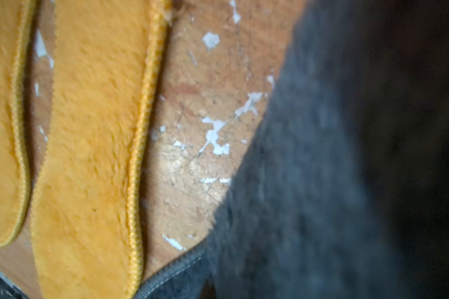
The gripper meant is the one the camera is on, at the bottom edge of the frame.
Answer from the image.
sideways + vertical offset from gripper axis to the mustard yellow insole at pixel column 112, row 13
Left: 46 mm and up: 100 mm.
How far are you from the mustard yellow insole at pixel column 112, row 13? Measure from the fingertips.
Roughly 117 mm.
